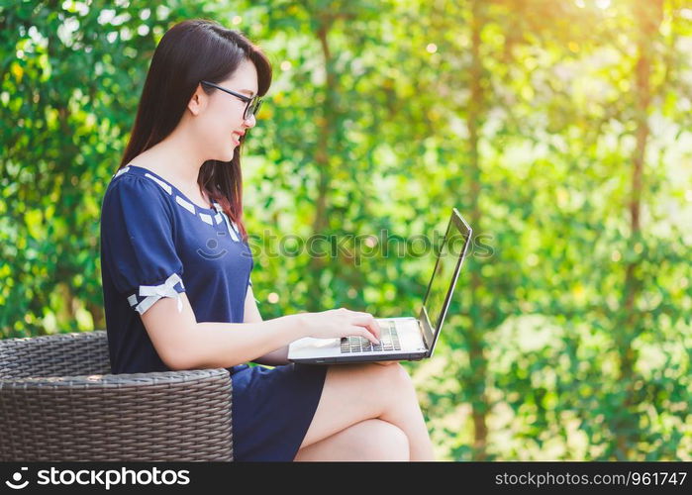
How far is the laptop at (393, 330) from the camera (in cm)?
289.0
